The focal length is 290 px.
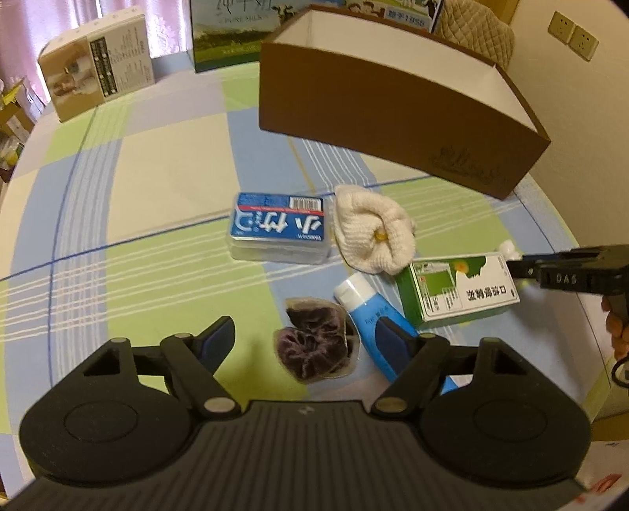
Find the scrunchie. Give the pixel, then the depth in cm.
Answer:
[314,344], 18.6 cm

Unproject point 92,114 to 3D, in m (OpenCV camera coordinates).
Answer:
(-0.344, -0.218, 0.338)

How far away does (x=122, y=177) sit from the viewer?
0.922 feet

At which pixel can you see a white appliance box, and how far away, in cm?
(98, 79), 31.1 cm

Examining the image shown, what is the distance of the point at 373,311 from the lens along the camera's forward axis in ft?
0.691

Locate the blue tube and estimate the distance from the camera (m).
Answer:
[365,310], 0.211 m

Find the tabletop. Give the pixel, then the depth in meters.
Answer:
(157, 177), 0.286 meters

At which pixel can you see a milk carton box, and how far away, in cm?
[232, 35], 37.6 cm

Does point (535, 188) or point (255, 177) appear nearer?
point (255, 177)

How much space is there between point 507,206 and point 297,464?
1.342 ft

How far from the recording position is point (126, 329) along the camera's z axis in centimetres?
20.2

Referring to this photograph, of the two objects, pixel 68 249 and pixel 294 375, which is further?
pixel 68 249

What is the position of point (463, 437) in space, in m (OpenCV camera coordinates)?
(0.032, 0.039, 0.045)

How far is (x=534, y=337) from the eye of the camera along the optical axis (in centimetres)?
23.2

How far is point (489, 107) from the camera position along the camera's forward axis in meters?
0.232

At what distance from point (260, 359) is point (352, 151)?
255 millimetres

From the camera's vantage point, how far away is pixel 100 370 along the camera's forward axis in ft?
0.233

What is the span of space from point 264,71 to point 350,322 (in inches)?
10.25

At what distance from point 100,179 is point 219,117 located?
0.171 metres

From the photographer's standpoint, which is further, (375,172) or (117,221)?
(375,172)

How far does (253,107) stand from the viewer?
14.34 inches

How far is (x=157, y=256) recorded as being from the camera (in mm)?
240
